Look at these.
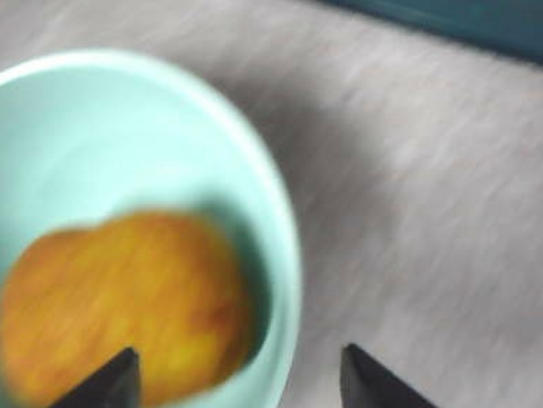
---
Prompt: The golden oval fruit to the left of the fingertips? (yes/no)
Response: Yes

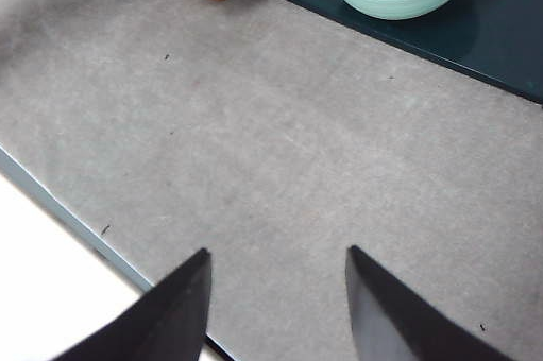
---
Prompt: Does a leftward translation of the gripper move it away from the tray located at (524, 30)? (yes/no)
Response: Yes

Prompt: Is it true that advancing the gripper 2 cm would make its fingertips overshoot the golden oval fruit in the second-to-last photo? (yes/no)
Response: No

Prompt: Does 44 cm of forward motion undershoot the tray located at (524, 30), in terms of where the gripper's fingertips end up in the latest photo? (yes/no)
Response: No

